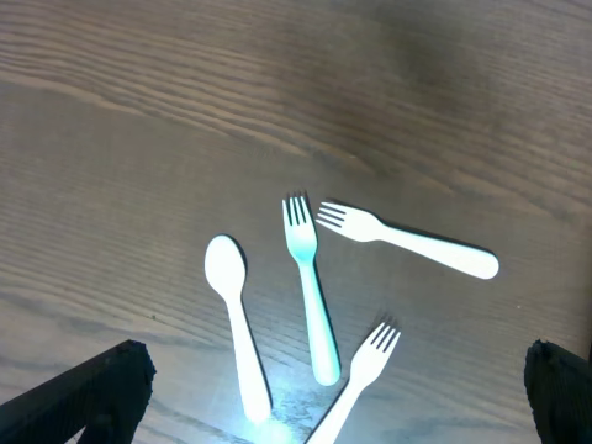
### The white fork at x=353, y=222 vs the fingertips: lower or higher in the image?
higher

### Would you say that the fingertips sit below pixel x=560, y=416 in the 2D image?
no

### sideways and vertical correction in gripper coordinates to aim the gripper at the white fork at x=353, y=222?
17 millimeters right, then 82 millimeters down

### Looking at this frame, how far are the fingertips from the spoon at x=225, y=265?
approx. 270 millimeters

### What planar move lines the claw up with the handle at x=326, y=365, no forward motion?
6 millimeters left, then 183 millimeters down

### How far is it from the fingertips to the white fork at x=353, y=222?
approx. 258 millimeters

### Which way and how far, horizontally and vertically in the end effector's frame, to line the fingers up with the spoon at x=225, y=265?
94 millimeters left, then 115 millimeters down

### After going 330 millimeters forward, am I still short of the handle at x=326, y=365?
no

